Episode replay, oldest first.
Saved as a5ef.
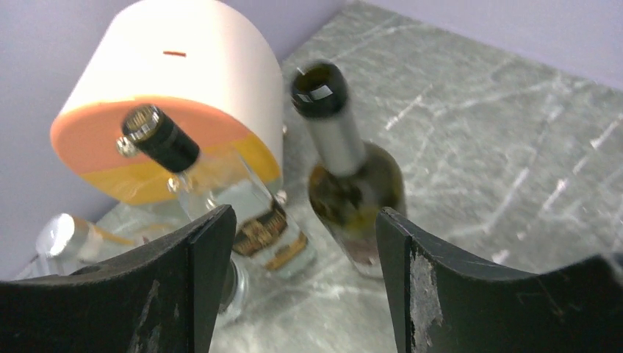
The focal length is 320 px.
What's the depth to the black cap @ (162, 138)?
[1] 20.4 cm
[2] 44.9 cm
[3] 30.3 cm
1

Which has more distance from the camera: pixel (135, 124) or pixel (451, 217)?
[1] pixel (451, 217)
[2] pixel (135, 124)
1

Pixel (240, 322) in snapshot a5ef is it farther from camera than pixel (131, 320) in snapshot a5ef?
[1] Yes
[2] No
1

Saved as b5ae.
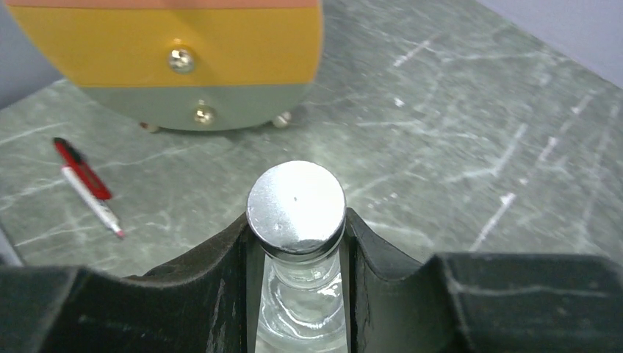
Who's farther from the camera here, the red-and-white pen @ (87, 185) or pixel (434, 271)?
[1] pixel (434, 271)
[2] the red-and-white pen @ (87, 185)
2

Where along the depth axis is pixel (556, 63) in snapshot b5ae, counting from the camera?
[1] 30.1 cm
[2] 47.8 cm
2

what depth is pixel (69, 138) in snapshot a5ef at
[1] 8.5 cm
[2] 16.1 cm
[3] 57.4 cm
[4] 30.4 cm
4

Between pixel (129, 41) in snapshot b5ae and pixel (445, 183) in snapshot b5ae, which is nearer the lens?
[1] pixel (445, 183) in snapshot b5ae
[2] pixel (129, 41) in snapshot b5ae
2

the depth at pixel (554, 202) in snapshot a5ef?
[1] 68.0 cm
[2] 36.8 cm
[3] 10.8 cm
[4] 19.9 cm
2

